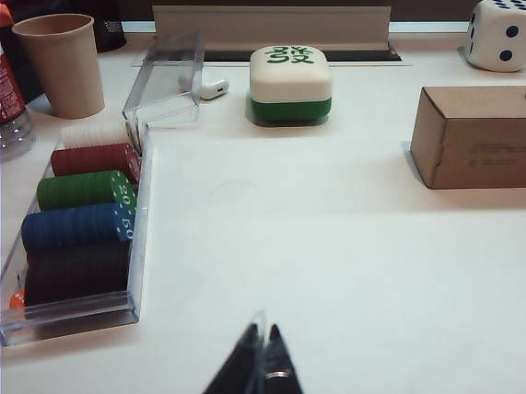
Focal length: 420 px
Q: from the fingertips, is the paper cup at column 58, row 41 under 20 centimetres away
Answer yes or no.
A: no
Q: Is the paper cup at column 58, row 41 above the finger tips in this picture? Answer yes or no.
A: yes
